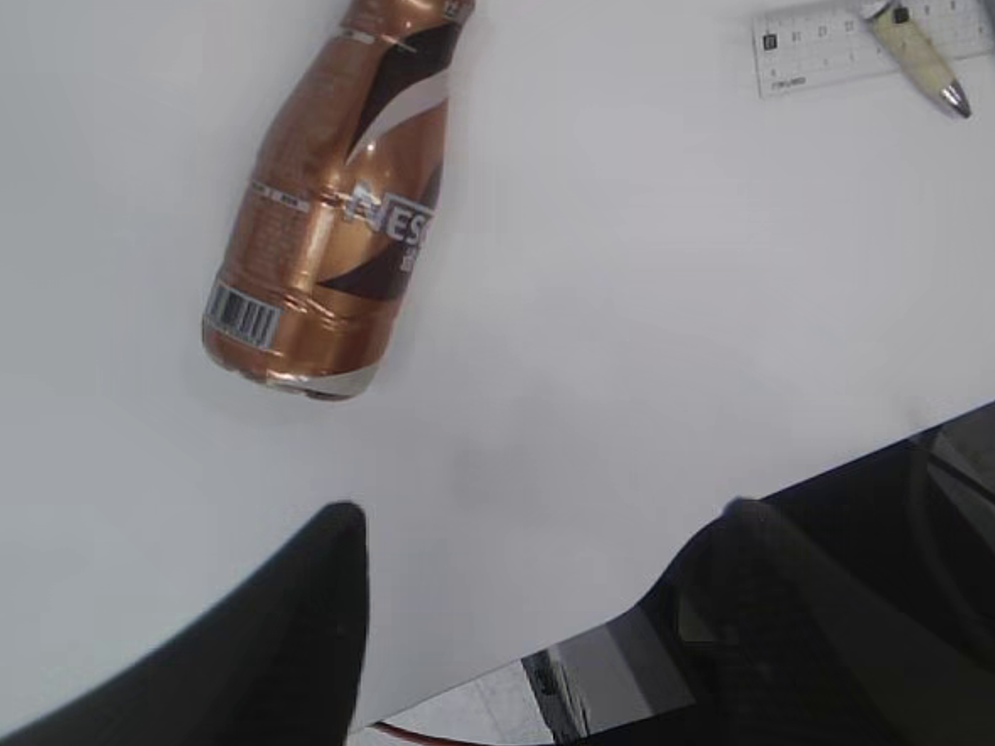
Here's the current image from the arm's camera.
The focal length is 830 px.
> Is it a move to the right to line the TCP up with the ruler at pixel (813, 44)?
Yes
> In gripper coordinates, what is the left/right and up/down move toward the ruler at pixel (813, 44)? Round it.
10 centimeters right, then 6 centimeters up.
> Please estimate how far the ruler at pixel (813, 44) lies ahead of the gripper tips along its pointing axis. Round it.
22 centimeters forward.
